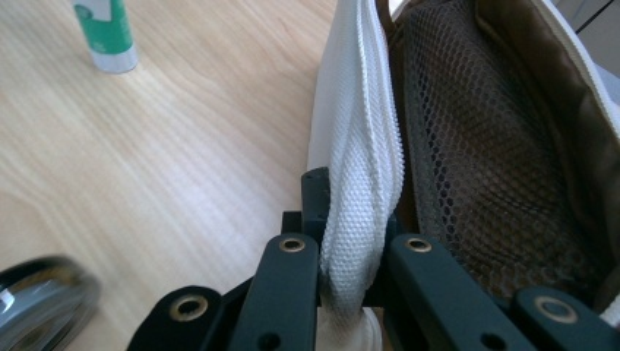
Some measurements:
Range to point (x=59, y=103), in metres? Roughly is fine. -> Approximately 0.18 m
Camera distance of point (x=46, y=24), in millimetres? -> Approximately 208 mm
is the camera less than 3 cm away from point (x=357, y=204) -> No
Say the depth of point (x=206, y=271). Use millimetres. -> Approximately 150 mm
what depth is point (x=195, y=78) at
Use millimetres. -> Approximately 214 mm
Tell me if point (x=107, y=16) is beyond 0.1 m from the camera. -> Yes
